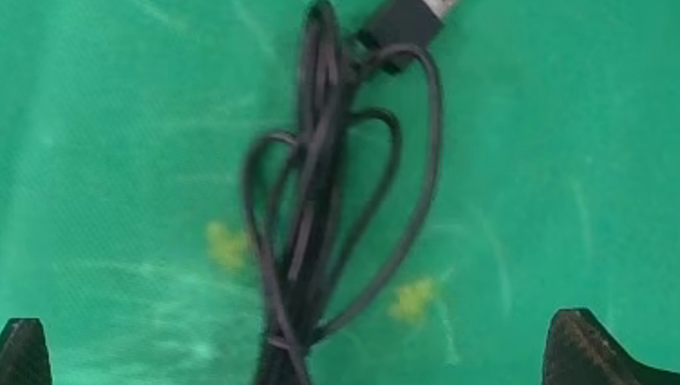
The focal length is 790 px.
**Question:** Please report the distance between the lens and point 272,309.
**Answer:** about 19.7cm

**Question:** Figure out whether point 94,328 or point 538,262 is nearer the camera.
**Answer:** point 94,328

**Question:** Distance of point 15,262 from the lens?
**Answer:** about 18.3cm

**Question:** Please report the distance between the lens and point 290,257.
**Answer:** about 20.0cm

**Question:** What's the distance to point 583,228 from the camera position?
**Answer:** about 24.2cm

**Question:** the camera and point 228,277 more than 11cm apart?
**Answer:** yes

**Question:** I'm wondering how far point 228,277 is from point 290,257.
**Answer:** about 1.7cm

